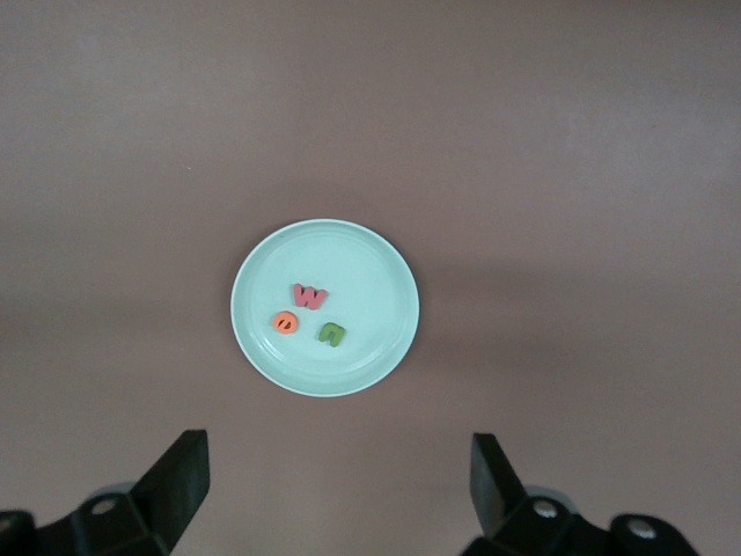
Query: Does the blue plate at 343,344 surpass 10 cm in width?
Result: yes
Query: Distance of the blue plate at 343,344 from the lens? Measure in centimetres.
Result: approx. 51.0 cm
